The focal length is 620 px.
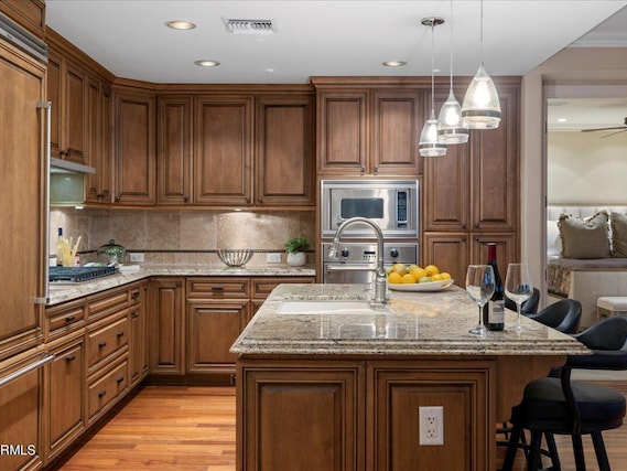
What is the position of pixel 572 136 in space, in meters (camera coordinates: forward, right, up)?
(8.58, 3.55, 1.36)

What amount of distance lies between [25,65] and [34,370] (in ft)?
4.09

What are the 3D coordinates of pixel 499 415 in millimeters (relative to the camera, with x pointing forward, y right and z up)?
(1978, 589, -569)

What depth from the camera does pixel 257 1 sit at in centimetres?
322

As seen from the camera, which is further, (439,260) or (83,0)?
(439,260)

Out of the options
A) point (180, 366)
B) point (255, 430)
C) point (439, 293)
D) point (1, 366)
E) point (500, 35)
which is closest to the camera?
point (255, 430)

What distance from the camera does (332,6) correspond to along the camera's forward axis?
3267 mm

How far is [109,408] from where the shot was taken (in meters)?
3.88

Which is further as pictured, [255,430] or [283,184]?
[283,184]

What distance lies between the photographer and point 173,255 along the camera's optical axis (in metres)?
5.48

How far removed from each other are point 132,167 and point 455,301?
3.17 meters

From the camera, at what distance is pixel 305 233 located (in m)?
5.49

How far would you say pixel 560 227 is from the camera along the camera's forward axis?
797 centimetres

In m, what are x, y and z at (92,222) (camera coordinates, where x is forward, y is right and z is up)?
(5.21, -1.86, 0.11)

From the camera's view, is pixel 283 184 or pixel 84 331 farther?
pixel 283 184

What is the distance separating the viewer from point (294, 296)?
9.94ft

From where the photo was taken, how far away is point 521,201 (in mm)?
4888

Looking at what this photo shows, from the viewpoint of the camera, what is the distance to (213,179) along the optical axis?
511cm

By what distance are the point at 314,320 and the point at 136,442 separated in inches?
72.2

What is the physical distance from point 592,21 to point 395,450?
2.80 m

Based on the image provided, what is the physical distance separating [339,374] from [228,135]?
3483 mm

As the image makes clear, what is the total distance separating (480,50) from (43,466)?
3.44 metres

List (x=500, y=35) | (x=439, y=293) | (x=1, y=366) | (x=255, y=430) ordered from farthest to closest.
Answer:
(x=500, y=35), (x=439, y=293), (x=1, y=366), (x=255, y=430)
